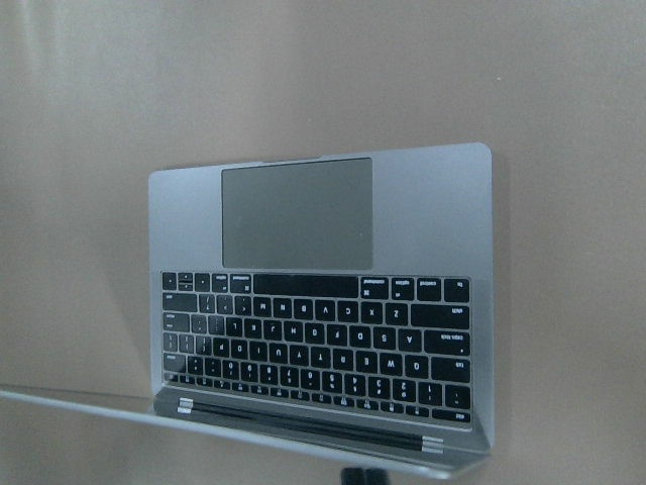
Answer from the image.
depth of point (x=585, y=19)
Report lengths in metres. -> 0.300 m
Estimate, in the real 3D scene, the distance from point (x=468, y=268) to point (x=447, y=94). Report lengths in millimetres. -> 125 mm
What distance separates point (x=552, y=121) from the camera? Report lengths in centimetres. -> 30.8 cm
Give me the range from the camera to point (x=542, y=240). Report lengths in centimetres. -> 31.2 cm
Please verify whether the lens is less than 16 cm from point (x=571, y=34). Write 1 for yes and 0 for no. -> 0
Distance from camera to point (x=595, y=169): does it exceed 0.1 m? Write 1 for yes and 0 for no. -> 1
